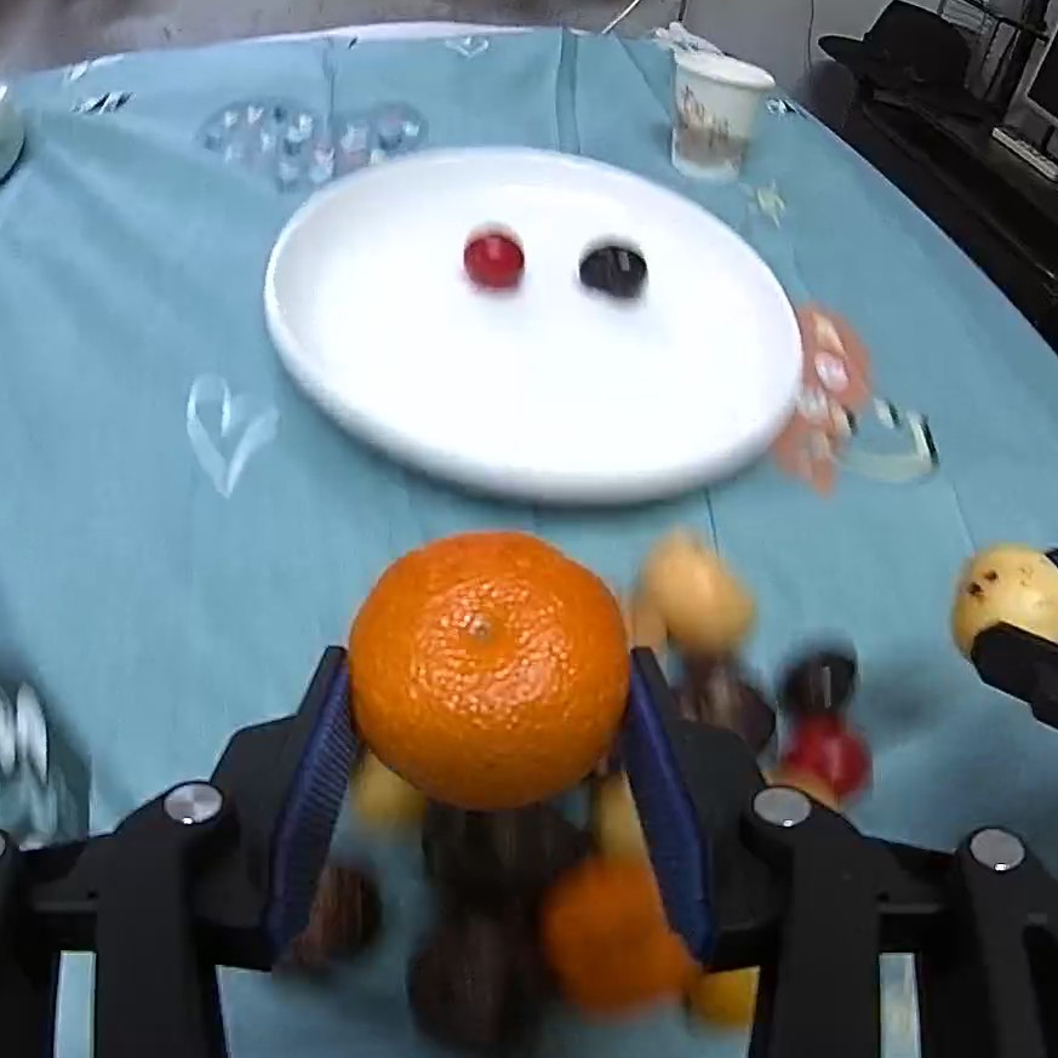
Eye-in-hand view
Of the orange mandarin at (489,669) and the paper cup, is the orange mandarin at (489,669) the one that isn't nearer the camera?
no
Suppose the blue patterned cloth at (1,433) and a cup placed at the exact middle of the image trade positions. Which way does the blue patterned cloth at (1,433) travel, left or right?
right
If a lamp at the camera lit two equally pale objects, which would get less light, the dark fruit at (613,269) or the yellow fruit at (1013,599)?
the dark fruit
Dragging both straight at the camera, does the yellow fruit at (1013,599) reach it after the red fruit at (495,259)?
no
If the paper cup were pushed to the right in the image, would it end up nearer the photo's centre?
no
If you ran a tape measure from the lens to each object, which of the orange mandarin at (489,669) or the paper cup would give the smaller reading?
the orange mandarin
